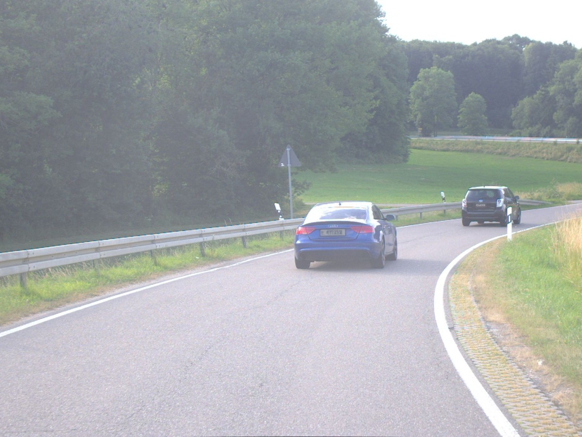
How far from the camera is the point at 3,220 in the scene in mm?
71458

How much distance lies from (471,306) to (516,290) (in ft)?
8.79

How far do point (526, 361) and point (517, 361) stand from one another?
0.17 meters

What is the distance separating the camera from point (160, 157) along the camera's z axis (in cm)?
7369

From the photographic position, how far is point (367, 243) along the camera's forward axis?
24.1 m

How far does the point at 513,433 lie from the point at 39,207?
66104 mm

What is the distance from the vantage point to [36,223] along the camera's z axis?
7230cm

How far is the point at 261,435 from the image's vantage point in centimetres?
827

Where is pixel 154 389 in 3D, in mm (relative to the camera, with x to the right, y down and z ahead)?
(-1093, 1361, 9982)

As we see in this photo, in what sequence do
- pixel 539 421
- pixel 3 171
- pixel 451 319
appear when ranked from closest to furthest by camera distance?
pixel 539 421
pixel 451 319
pixel 3 171

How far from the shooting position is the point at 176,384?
10481 mm

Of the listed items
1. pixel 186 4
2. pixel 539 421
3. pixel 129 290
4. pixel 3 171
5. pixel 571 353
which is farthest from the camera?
pixel 186 4

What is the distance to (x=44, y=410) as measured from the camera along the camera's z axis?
30.0 ft

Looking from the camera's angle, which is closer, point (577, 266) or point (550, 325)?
point (550, 325)

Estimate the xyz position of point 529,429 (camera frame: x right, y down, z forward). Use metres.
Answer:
(1.65, 1.44, 8.62)

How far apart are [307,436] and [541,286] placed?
12.5 meters

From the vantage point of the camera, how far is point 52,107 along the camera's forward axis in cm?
7021

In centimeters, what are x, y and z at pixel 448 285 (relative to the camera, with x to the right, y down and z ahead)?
(273, 115, 2161)

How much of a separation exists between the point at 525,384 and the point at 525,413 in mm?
1460

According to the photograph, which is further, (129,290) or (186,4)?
(186,4)

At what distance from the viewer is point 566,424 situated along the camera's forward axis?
28.8 ft

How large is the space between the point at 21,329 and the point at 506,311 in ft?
21.9

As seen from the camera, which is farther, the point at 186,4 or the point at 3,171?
the point at 186,4
